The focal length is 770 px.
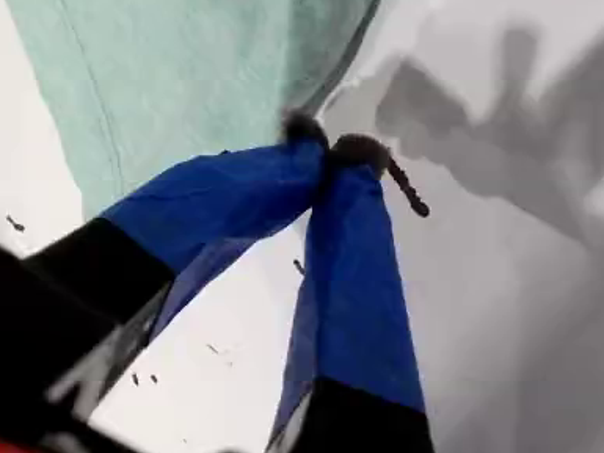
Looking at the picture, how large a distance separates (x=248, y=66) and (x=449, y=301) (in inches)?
2.88

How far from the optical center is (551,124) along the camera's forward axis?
147 mm

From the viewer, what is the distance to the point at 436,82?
16.0 centimetres

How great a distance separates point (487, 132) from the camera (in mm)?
155

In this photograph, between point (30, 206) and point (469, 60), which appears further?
point (30, 206)

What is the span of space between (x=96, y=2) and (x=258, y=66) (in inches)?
2.70

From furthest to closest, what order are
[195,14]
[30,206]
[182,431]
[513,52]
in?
[30,206] → [182,431] → [195,14] → [513,52]

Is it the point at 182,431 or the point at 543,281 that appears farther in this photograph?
the point at 182,431

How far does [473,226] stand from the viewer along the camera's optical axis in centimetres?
16.1

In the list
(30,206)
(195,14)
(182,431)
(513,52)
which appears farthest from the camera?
(30,206)

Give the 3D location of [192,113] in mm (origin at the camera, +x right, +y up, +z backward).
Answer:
(-29, 30, -205)

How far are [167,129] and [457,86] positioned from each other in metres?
0.090

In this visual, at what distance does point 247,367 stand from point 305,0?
0.103m

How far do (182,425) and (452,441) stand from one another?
0.097 m

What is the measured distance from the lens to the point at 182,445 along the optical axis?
9.54 inches

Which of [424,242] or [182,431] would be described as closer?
[424,242]

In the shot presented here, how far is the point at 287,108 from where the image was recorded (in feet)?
0.583

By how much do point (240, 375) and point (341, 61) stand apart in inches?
3.72

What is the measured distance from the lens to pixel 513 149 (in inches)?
5.99

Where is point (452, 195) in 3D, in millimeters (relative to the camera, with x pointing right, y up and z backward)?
(32, 7, -163)

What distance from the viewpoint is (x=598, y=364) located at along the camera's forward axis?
0.493ft

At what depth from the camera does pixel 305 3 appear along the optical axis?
0.162 m

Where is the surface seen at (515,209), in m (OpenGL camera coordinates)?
(0.043, 0.003, -0.155)
